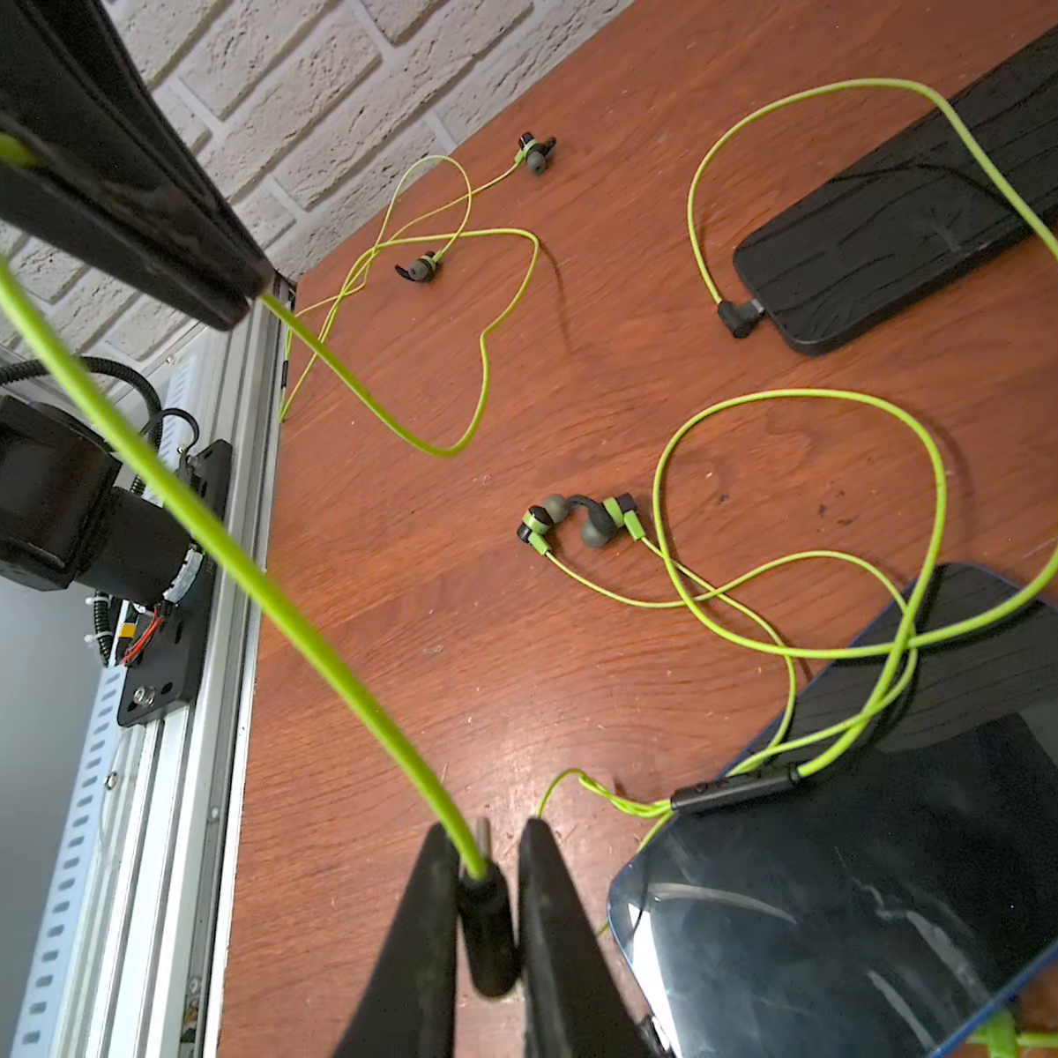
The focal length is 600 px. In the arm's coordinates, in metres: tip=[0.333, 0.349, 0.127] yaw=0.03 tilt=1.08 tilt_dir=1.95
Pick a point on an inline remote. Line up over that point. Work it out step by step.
Inline remote: pixel (739, 791)
Going straight down, the gripper lands at: (495, 858)
Gap right in the picture ≈ 0.020 m
Gap up in the picture ≈ 0.018 m
Picture right, in the arm's axes = (cos(yaw), sin(yaw)) = (cos(0.03), sin(0.03)) = (1.000, 0.030)
Picture up, in the arm's axes = (-sin(yaw), cos(yaw)) = (-0.030, 1.000)
Move = gap right * picture right + gap up * picture up = 0.020 * (1.000, 0.030) + 0.018 * (-0.030, 1.000) = (0.019, 0.019) m
New position = tip + move = (0.333, 0.349) + (0.019, 0.019) = (0.352, 0.368) m
Length of the move = sqrt(0.019^2 + 0.019^2) = 0.027 m
Already lined up (within 0.02 m)? 0.027 >= 0.02, so no
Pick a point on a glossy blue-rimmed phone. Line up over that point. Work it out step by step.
Glossy blue-rimmed phone: pixel (959, 870)
Going straight down, the gripper lands at: (495, 858)
Gap right in the picture ≈ 0.064 m
Gap up in the picture ≈ 0.000 m
Picture right, in the arm's axes = (cos(yaw), sin(yaw)) = (cos(0.03), sin(0.03)) = (1.000, 0.030)
Picture up, in the arm's axes = (-sin(yaw), cos(yaw)) = (-0.030, 1.000)
Move = gap right * picture right + gap up * picture up = 0.064 * (1.000, 0.030) + 0.000 * (-0.030, 1.000) = (0.064, 0.002) m
New position = tip + move = (0.333, 0.349) + (0.064, 0.002) = (0.397, 0.351) m
Length of the move = sqrt(0.064^2 + 0.002^2) = 0.064 m
Already lined up (within 0.02 m)? 0.064 >= 0.02, so no
